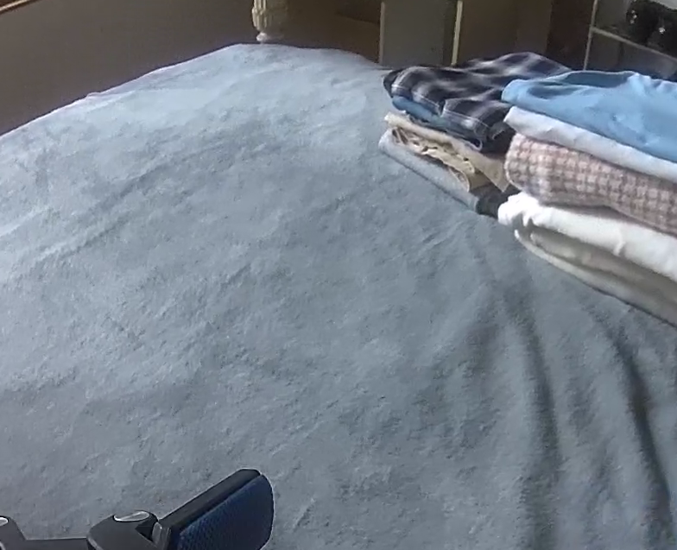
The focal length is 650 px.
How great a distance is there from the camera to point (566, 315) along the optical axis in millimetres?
637

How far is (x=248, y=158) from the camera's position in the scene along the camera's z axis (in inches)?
36.87

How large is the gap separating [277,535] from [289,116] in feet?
2.42

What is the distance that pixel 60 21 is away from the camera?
1.66 metres

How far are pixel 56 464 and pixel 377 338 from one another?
32.8 cm

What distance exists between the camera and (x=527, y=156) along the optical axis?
653 mm

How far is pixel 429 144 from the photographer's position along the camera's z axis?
0.84 metres

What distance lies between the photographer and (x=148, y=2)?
179.8cm

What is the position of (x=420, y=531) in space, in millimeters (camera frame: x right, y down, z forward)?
(57, 193, 462)

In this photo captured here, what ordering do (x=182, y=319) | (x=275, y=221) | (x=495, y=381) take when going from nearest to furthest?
1. (x=495, y=381)
2. (x=182, y=319)
3. (x=275, y=221)

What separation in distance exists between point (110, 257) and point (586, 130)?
0.56 metres

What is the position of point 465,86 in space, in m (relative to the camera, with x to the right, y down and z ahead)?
(0.156, -0.246, 0.810)

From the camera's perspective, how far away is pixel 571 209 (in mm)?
640

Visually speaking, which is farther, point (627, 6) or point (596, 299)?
point (627, 6)

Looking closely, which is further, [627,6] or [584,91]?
[627,6]

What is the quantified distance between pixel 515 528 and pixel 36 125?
1.10 m

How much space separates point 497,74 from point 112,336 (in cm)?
60.4

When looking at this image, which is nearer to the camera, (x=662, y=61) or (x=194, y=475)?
(x=194, y=475)

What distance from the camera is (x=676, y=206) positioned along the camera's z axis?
1.747ft

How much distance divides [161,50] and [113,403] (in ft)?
5.21

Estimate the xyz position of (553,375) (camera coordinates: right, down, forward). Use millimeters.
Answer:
(198, 93, 576)

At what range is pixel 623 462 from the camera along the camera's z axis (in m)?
0.49

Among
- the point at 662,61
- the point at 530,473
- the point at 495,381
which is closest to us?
the point at 530,473
